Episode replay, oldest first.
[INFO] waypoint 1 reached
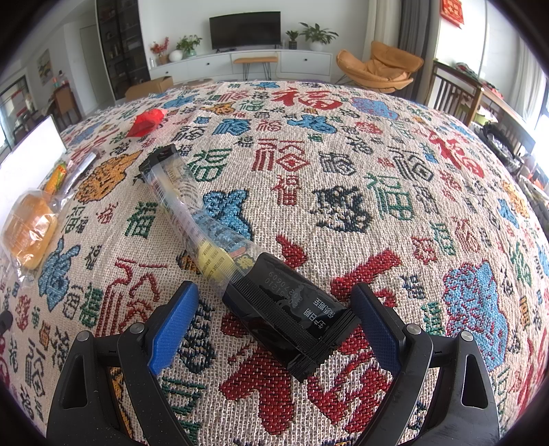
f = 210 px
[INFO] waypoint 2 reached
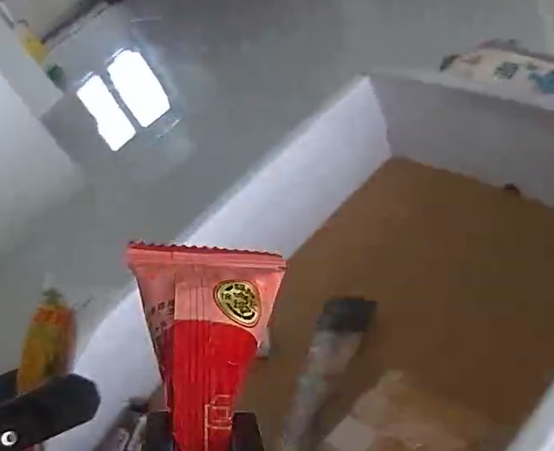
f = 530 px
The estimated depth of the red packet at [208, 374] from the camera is 121 millimeters.
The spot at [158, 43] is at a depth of 3104 millimeters.
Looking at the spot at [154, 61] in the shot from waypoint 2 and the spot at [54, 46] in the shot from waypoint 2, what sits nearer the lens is the spot at [154, 61] in the shot from waypoint 2.
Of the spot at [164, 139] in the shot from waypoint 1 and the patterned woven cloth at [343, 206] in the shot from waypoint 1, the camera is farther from the spot at [164, 139] in the shot from waypoint 1.
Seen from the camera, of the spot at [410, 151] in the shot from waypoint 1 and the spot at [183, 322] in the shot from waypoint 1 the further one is the spot at [410, 151] in the shot from waypoint 1.
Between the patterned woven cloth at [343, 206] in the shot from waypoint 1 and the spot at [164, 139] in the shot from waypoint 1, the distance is 231 millimeters.
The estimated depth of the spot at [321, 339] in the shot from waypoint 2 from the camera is 393 millimeters.
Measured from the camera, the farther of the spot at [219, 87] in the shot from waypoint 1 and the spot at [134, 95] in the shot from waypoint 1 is the spot at [134, 95] in the shot from waypoint 1.
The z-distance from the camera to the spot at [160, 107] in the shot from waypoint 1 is 329 millimeters.
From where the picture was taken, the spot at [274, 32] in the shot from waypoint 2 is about 2466 millimeters away.
